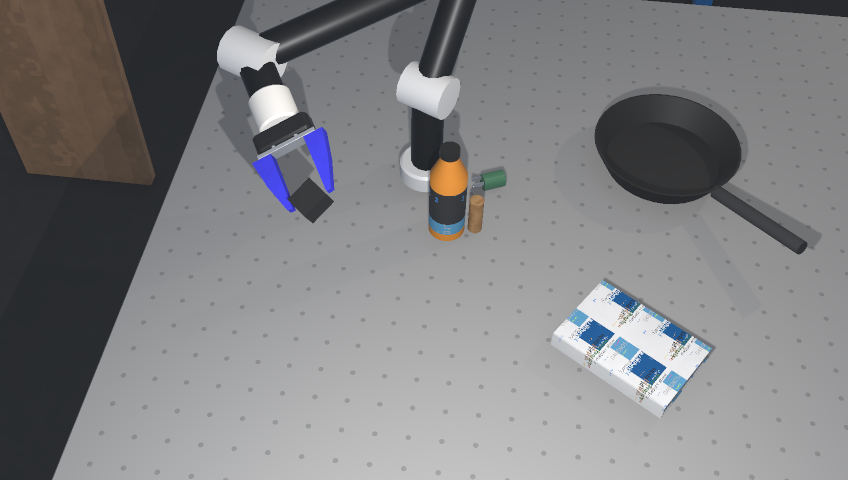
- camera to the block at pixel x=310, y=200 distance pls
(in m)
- 1.22 m
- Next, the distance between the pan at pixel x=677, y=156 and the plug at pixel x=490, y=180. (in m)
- 0.33 m
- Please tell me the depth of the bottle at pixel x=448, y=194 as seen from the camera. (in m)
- 1.38 m
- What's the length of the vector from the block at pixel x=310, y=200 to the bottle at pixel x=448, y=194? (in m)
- 0.25 m
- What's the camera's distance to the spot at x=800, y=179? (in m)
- 1.56 m
